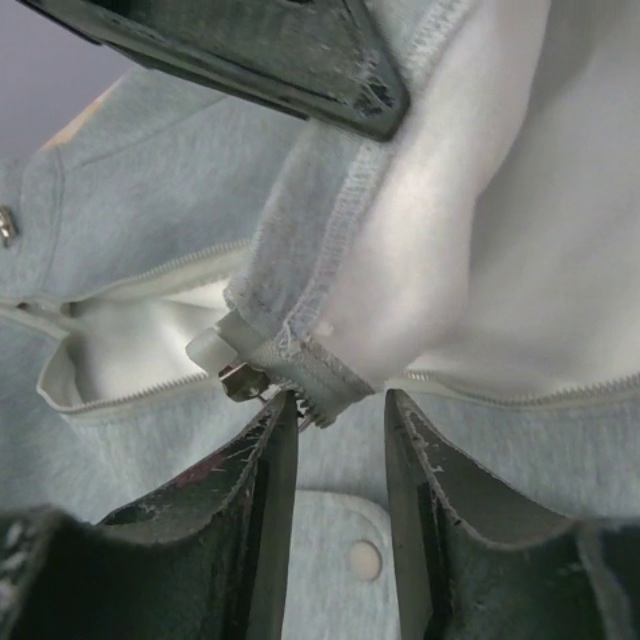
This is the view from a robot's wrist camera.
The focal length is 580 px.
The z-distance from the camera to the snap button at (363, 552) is twenty-three centimetres.
